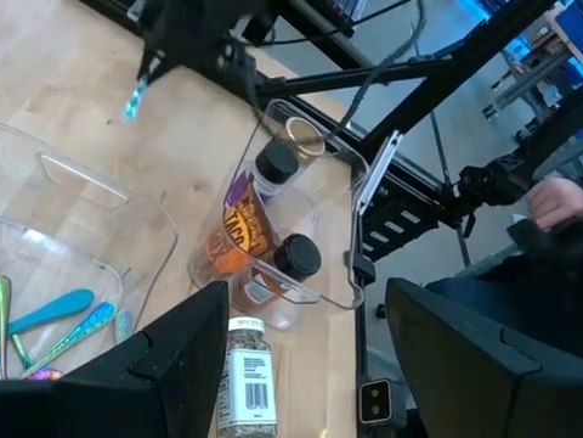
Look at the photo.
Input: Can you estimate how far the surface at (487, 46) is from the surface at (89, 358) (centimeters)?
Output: ~60.5 cm
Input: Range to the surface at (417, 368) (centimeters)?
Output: ~8.9 cm
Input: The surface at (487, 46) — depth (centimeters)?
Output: ~54.9 cm
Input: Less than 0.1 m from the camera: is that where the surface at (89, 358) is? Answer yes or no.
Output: No
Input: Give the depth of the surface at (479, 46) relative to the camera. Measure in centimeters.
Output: ~55.2 cm
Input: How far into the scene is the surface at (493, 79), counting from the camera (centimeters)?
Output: ~498.1 cm
